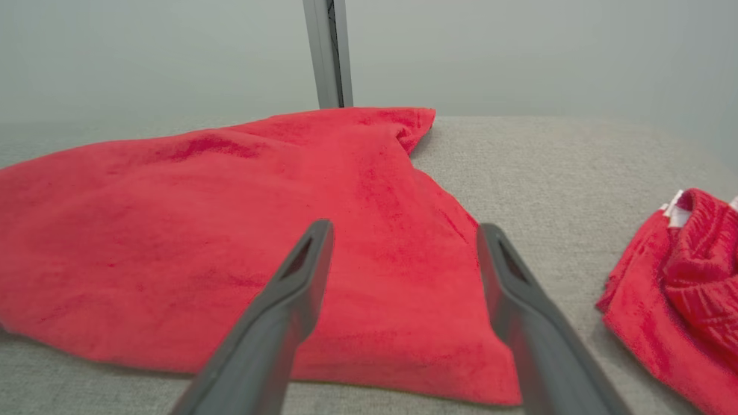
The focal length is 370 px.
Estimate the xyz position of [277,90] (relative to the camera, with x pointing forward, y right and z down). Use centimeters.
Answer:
(69.7, -16.6, -21.5)

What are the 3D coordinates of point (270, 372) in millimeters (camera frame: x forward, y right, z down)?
(70, -18, 31)

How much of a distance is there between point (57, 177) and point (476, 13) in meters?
0.591

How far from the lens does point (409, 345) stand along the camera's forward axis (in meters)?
0.153

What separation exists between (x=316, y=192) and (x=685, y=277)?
0.216 metres

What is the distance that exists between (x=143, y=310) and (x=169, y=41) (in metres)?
0.637

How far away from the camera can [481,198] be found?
0.253 metres

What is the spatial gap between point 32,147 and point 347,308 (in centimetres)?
40.3

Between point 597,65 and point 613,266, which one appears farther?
point 597,65

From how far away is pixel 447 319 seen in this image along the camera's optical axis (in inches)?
6.61

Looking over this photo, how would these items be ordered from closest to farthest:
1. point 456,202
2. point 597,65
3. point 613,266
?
point 613,266 < point 456,202 < point 597,65

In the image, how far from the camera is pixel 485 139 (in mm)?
337

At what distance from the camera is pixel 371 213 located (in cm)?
24.4

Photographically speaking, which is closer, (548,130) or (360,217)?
(360,217)

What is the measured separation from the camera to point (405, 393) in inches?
6.06

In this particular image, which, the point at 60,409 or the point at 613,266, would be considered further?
the point at 613,266

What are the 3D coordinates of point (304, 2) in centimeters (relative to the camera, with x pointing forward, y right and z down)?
(60.8, -10.4, -33.2)

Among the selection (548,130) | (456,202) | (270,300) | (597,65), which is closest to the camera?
(270,300)

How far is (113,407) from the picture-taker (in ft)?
0.525

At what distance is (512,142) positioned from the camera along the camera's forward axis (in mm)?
329

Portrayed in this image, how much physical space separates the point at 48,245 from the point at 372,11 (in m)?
0.563

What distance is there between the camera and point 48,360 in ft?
0.591

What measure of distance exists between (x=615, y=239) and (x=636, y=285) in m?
0.060
